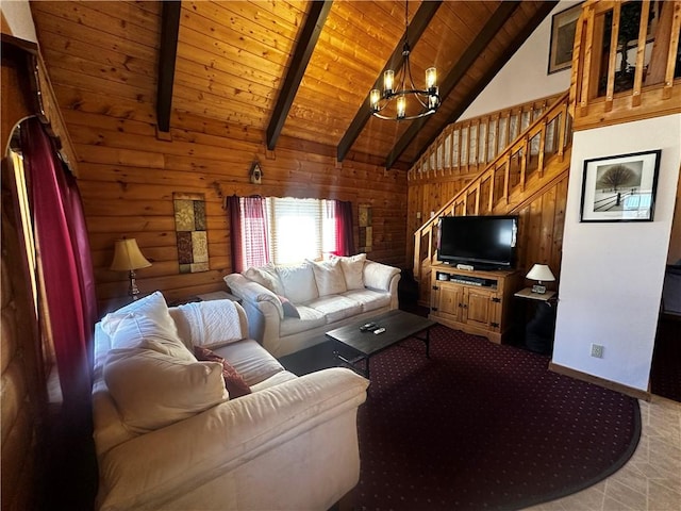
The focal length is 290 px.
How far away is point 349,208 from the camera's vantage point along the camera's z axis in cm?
488

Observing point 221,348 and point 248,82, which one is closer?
point 221,348

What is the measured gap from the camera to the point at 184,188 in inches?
129

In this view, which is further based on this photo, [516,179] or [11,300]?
[516,179]

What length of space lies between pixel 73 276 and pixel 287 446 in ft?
4.79

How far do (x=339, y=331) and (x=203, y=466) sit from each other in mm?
1804

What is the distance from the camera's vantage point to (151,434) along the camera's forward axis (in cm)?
98

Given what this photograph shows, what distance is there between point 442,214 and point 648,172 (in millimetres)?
2291

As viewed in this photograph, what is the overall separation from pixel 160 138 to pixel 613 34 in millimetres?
4196

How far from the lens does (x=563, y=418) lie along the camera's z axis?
211cm

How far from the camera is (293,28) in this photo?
293cm

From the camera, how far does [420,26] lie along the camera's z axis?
330cm

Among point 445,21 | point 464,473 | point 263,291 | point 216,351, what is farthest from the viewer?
point 445,21

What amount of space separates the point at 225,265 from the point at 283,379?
88.4 inches

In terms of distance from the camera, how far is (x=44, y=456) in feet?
4.31

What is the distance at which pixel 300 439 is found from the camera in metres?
1.19

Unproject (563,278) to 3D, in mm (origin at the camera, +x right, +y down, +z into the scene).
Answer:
(2074, 213, 2652)

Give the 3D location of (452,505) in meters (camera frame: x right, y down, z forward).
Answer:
(0.59, 1.31, 1.50)

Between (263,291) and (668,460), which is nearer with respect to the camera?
(668,460)

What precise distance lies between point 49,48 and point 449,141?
5.45m

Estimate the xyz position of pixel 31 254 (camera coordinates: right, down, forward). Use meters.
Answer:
(-1.52, 0.00, 1.40)

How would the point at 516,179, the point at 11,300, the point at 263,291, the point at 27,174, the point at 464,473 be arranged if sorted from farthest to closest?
the point at 516,179 > the point at 263,291 > the point at 464,473 > the point at 27,174 > the point at 11,300

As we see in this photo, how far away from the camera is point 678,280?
12.7 feet
